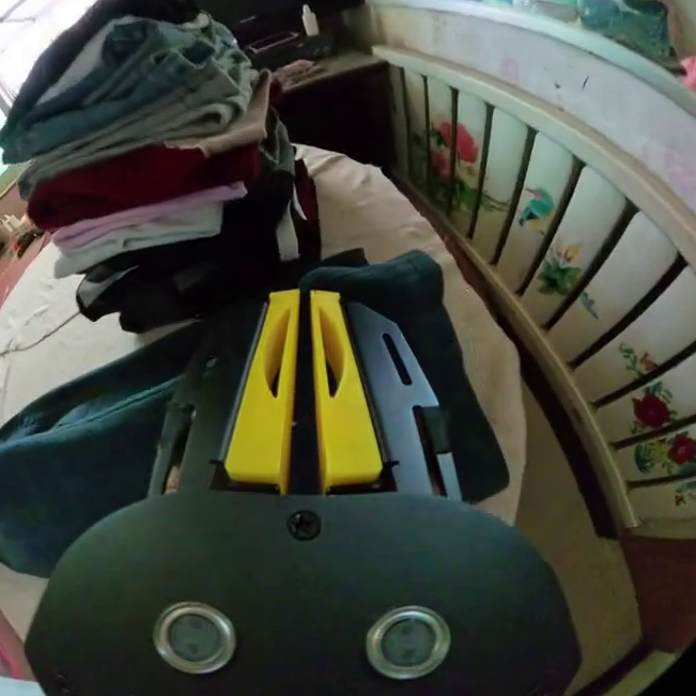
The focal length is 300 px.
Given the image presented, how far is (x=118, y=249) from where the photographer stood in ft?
0.888

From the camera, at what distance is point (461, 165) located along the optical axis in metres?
0.725

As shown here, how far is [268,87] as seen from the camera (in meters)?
0.274

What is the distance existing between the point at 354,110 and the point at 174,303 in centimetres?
90.2

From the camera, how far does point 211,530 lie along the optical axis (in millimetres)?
47

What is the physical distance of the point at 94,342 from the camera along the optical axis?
1.335 feet

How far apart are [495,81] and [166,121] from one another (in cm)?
67.9

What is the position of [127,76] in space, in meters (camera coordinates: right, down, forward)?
(-0.209, -0.259, 0.155)

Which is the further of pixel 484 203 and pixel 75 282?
pixel 484 203

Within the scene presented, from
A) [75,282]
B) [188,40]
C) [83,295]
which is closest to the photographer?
[188,40]

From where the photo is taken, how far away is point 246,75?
249 mm

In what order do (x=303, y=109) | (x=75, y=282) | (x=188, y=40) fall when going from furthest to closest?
1. (x=303, y=109)
2. (x=75, y=282)
3. (x=188, y=40)

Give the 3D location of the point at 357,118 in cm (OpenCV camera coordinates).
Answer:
(6.0, -78.0, 83.3)

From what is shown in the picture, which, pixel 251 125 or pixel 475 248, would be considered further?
pixel 475 248

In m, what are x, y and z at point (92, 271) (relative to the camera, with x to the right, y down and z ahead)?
(-0.330, -0.088, 0.285)

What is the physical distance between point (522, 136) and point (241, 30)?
3.352ft

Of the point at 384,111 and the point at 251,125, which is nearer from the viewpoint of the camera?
the point at 251,125

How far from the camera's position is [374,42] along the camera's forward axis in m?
0.683

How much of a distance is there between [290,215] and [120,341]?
0.352 meters

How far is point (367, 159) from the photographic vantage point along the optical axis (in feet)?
3.358

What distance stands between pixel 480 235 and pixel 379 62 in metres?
0.641

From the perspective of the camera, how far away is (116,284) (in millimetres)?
316

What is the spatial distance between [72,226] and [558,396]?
1233 millimetres
